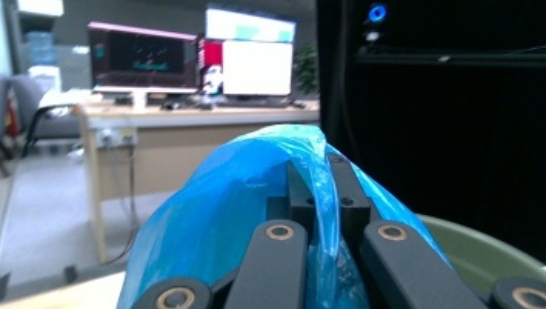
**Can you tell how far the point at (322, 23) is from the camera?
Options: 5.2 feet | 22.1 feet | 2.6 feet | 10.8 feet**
5.2 feet

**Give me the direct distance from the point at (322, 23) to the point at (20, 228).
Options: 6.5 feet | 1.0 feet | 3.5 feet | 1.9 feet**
6.5 feet

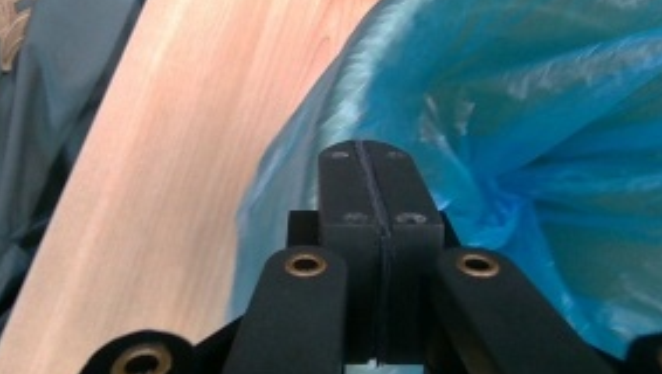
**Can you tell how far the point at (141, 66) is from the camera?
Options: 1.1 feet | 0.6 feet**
1.1 feet

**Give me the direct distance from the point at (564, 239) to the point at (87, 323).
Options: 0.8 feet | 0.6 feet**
0.8 feet

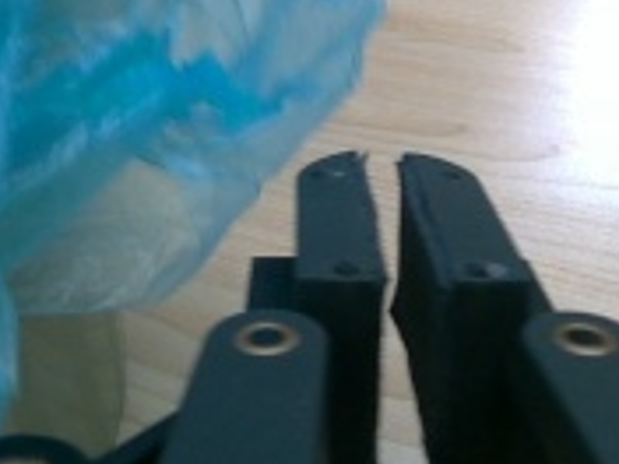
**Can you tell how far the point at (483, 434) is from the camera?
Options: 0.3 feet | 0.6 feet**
0.3 feet

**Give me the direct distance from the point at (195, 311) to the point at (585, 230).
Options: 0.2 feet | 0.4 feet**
0.4 feet

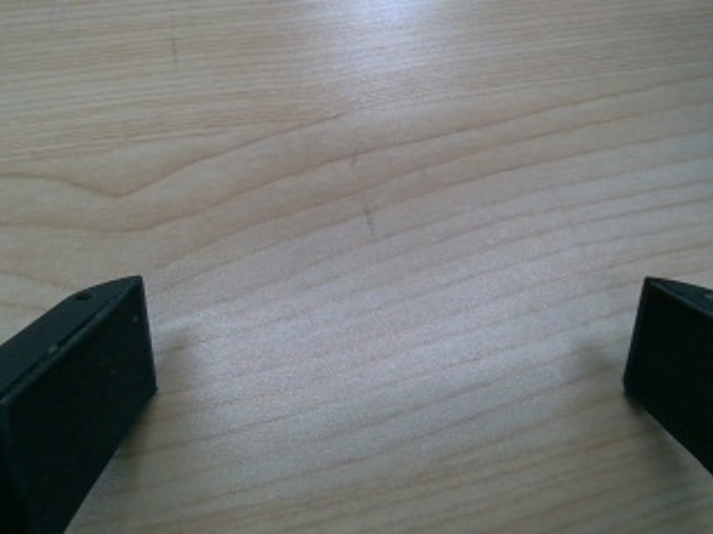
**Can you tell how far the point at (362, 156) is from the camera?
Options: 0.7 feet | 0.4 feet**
0.4 feet

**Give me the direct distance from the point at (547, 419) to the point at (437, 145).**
0.2 feet

